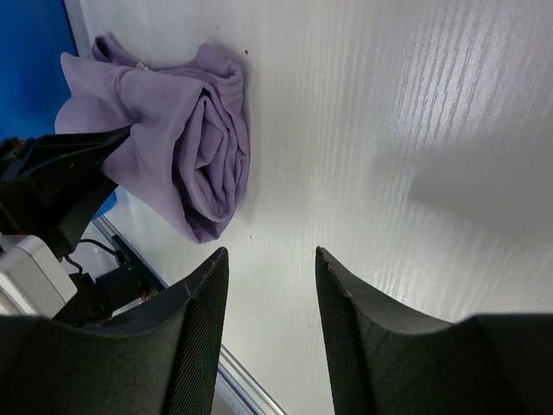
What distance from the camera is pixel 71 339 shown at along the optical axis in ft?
0.129

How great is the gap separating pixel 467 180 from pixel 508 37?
51 millimetres

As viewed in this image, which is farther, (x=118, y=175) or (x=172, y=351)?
(x=118, y=175)

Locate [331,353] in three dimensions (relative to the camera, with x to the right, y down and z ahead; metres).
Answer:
(0.018, 0.047, 0.109)

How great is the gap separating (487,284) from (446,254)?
2.0 cm

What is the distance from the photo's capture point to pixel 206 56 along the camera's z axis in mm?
218

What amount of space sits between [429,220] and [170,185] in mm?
167

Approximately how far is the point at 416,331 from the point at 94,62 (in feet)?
1.094

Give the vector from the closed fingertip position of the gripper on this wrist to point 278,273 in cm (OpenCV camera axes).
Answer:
(0.5, 3.0, 11.4)

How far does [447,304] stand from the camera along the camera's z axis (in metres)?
0.162

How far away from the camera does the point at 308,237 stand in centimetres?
22.0

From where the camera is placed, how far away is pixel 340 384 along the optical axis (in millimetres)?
95

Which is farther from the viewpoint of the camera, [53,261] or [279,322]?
[279,322]

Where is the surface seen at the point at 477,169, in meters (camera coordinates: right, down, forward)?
(0.078, -0.015, 0.130)

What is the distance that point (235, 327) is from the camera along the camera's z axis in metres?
0.369

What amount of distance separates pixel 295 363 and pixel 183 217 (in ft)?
0.537

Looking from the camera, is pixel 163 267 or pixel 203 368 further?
pixel 163 267

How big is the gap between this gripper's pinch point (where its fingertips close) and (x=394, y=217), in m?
0.065

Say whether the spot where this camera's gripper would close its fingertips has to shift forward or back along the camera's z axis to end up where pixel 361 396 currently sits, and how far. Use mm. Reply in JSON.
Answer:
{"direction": "back", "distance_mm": 77}

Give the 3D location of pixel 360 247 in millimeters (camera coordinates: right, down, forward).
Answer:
(48, 22, 190)

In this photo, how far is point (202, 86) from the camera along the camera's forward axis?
0.204 metres

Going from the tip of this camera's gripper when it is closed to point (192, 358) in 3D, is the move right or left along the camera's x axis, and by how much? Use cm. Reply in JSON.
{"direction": "left", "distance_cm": 1.8}

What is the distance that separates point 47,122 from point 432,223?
45.0 cm

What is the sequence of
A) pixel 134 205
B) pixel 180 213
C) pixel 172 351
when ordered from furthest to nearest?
1. pixel 134 205
2. pixel 180 213
3. pixel 172 351

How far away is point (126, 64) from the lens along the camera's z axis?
0.310 m

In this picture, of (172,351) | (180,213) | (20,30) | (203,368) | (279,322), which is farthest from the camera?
(20,30)

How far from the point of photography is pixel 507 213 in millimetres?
128
